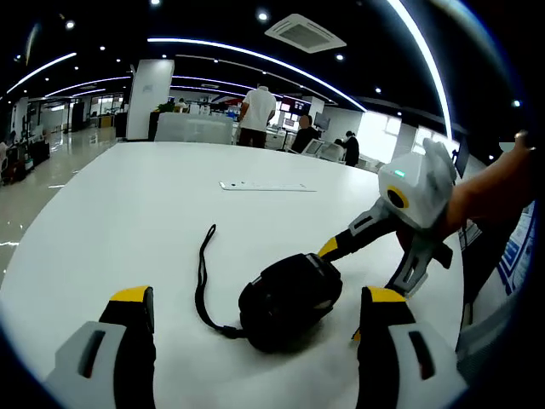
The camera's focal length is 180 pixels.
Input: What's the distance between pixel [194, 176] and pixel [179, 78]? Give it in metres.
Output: 6.778m
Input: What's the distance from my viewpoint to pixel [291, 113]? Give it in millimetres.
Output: 3604mm
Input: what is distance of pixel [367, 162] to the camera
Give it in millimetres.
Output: 5291mm
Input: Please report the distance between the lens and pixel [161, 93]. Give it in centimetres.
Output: 386.1cm
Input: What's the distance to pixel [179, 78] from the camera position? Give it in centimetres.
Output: 462.3cm
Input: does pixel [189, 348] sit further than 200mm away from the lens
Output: Nope
